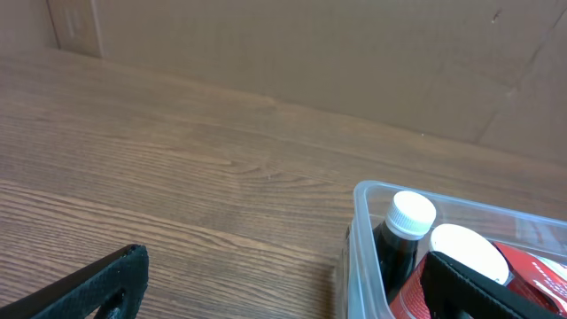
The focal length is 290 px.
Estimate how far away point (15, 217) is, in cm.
25.8
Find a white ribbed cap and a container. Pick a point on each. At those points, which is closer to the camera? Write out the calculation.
White ribbed cap: pixel (410, 217), depth ≈ 18.9 cm
Container: pixel (532, 233), depth ≈ 24.9 cm
Depths: 18.9 < 24.9
Answer: white ribbed cap
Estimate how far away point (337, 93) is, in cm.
58.0
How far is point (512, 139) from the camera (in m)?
0.591
